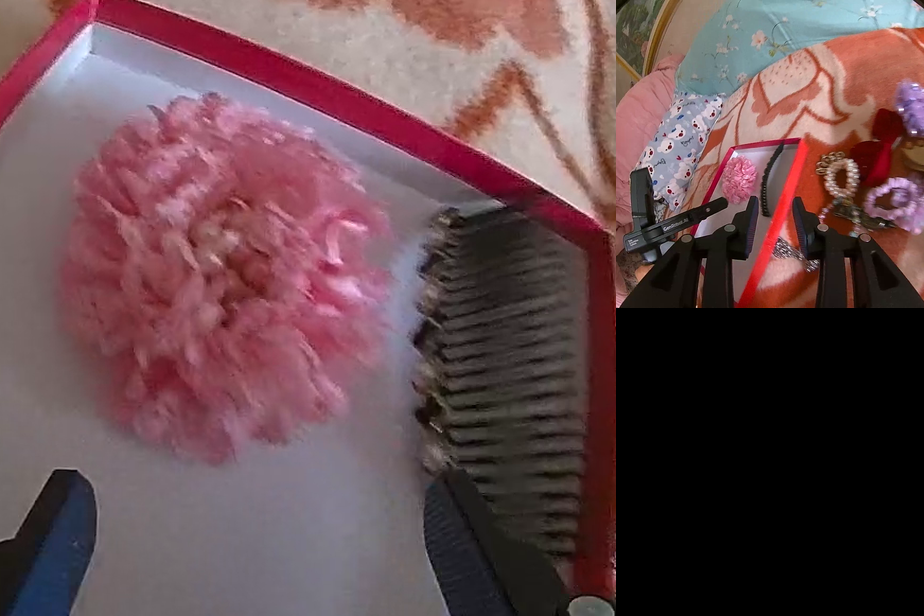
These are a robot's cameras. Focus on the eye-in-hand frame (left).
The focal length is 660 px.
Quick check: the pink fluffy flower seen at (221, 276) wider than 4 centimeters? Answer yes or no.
Yes
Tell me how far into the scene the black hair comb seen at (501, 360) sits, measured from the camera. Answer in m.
Roughly 0.185 meters
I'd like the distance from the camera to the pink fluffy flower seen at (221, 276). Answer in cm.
Roughly 15.7 centimeters
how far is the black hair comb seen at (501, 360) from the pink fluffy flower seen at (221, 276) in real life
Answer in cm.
Roughly 8.9 centimeters
